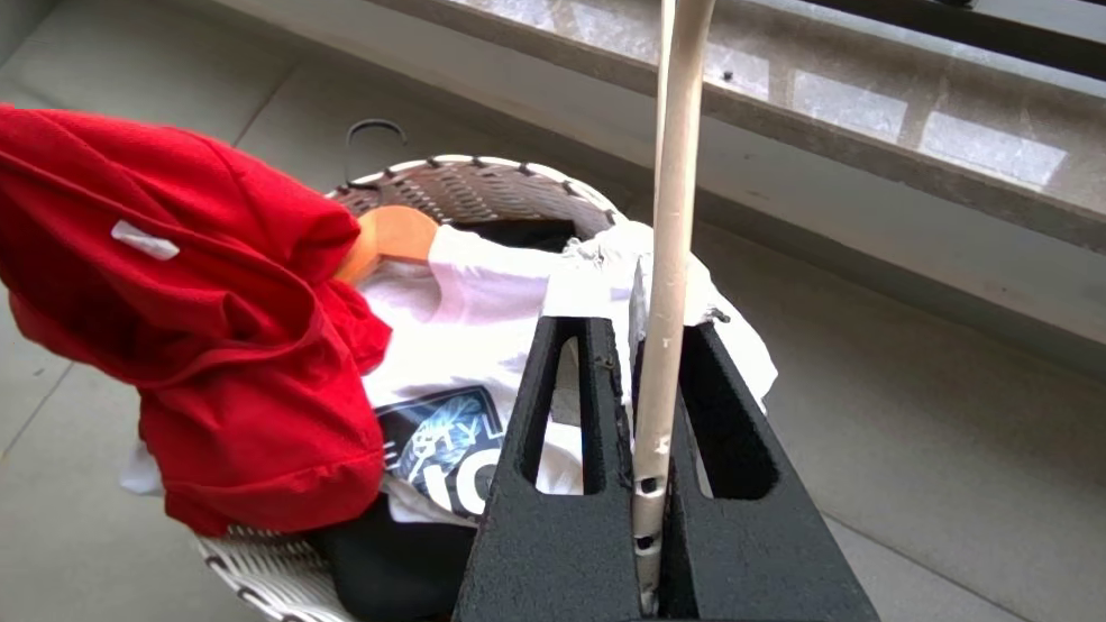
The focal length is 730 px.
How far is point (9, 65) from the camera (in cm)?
128.0
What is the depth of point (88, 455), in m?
0.935
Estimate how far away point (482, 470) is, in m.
0.460
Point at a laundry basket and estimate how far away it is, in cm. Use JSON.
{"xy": [466, 189], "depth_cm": 56.2}
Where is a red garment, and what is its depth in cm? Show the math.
Position in the image: (241, 338)
Edge pixels: (56, 110), (369, 502)
Size in the image = √((369 - 56)² + (502 - 110)²) = 502 px
Physical size ≈ 27.2 cm
Depth = focal length · physical size / size in the image = 730 · 27.2 / 502 = 39.6 cm
